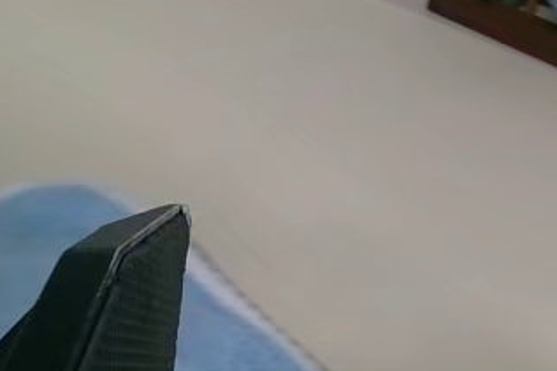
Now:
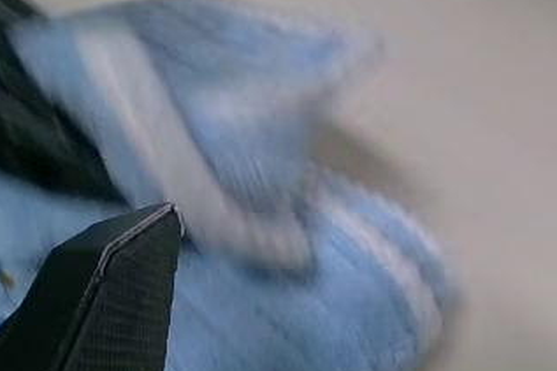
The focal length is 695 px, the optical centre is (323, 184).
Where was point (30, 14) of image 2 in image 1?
moved
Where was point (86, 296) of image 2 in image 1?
on the gripper
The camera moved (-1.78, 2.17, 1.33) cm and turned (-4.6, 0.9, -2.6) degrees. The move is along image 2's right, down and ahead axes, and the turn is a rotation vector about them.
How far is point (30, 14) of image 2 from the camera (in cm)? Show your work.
Same point in image 1: it moved, so can't triangulate
Depth by eye ≈ 14.7 cm
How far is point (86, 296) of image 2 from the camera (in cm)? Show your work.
Same point in image 1: it moves with the camera, so can't triangulate
Depth by eye ≈ 7.0 cm
